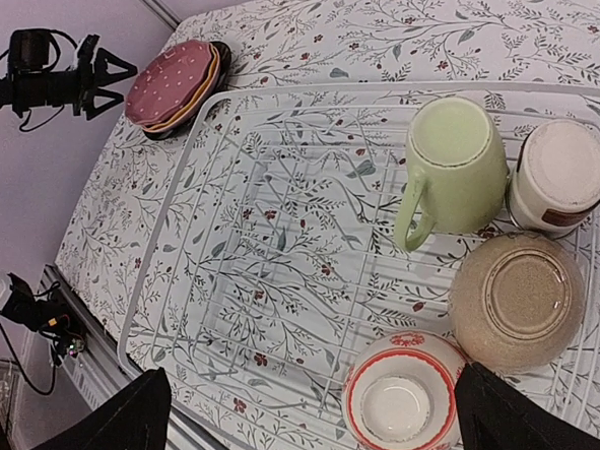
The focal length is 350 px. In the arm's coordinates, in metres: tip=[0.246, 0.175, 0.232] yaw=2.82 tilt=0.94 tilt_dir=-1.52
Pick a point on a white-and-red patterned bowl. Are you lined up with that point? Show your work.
White-and-red patterned bowl: pixel (400, 412)
Spot straight below the gripper: (409, 364)
Error right in the image ≈ -0.005 m
Error up in the image ≈ -0.032 m
Image right, in the arm's axes = (cos(yaw), sin(yaw)) = (cos(2.82), sin(2.82)) = (-0.949, 0.316)
Image up, in the arm's axes = (-sin(yaw), cos(yaw)) = (-0.316, -0.949)
Move = error right × image right + error up × image up = -0.005 × (-0.949, 0.316) + (-0.032) × (-0.316, -0.949) = (0.015, 0.029) m
Target = tip + move = (0.246, 0.175) + (0.015, 0.029) = (0.261, 0.204) m
Distance to move = √(0.015² + 0.029²) = 0.033 m
Lined up (within 0.02 m)? 0.033 ≥ 0.02, so no
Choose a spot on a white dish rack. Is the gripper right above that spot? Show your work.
White dish rack: pixel (273, 273)
Spot straight below the gripper: (409, 364)
Error right in the image ≈ -0.157 m
Error up in the image ≈ 0.102 m
Image right, in the arm's axes = (cos(yaw), sin(yaw)) = (cos(2.82), sin(2.82)) = (-0.949, 0.316)
Image up, in the arm's axes = (-sin(yaw), cos(yaw)) = (-0.316, -0.949)
Move = error right × image right + error up × image up = -0.157 × (-0.949, 0.316) + 0.102 × (-0.316, -0.949) = (0.117, -0.146) m
Target = tip + move = (0.246, 0.175) + (0.117, -0.146) = (0.363, 0.029) m
Distance to move = √(0.117² + (-0.146)²) = 0.187 m
Lined up (within 0.02 m)? 0.187 ≥ 0.02, so no
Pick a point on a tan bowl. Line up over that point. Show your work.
Tan bowl: pixel (517, 288)
Spot straight below the gripper: (409, 364)
Error right in the image ≈ 0.078 m
Error up in the image ≈ 0.040 m
Image right, in the arm's axes = (cos(yaw), sin(yaw)) = (cos(2.82), sin(2.82)) = (-0.949, 0.316)
Image up, in the arm's axes = (-sin(yaw), cos(yaw)) = (-0.316, -0.949)
Move = error right × image right + error up × image up = 0.078 × (-0.949, 0.316) + 0.040 × (-0.316, -0.949) = (-0.087, -0.013) m
Target = tip + move = (0.246, 0.175) + (-0.087, -0.013) = (0.159, 0.162) m
Distance to move = √((-0.087)² + (-0.013)²) = 0.088 m
Lined up before the move (within 0.02 m)? 0.088 ≥ 0.02, so no
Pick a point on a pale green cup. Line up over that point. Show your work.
Pale green cup: pixel (456, 165)
Spot straight below the gripper: (409, 364)
Error right in the image ≈ 0.053 m
Error up in the image ≈ 0.116 m
Image right, in the arm's axes = (cos(yaw), sin(yaw)) = (cos(2.82), sin(2.82)) = (-0.949, 0.316)
Image up, in the arm's axes = (-sin(yaw), cos(yaw)) = (-0.316, -0.949)
Move = error right × image right + error up × image up = 0.053 × (-0.949, 0.316) + 0.116 × (-0.316, -0.949) = (-0.087, -0.093) m
Target = tip + move = (0.246, 0.175) + (-0.087, -0.093) = (0.159, 0.082) m
Distance to move = √((-0.087)² + (-0.093)²) = 0.127 m
Lined up before the move (within 0.02 m)? 0.127 ≥ 0.02, so no
